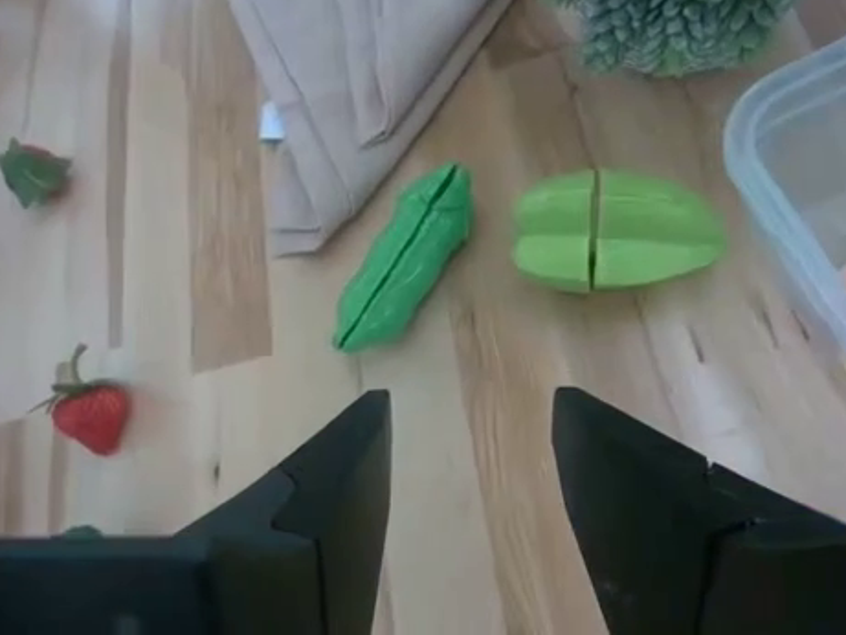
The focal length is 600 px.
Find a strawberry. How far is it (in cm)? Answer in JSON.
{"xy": [87, 406], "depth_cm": 27.8}
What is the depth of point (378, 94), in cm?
28.3
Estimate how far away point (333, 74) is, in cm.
30.2
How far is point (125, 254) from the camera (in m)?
0.335
